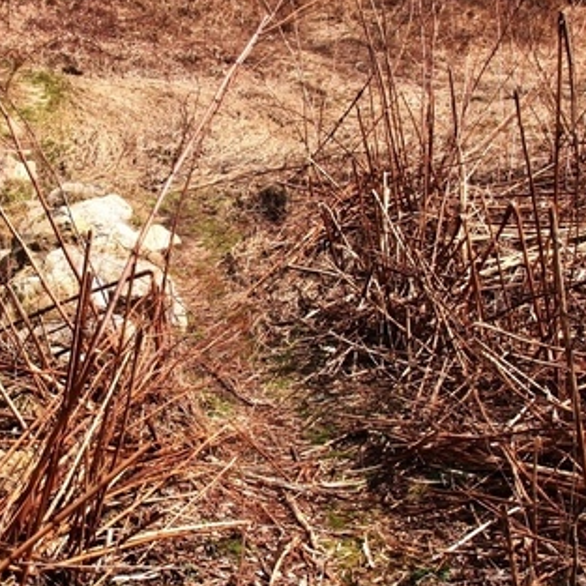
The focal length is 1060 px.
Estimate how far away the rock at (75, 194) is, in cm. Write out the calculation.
Edge pixels: (48, 202), (101, 188)
Real size ≈ 31.8 cm
Size in pixels = √((101 - 48)² + (202 - 188)²) = 55 px
Distance = focal length × real size / size in pixels = 1060 × 31.8 / 55 = 612.9 cm
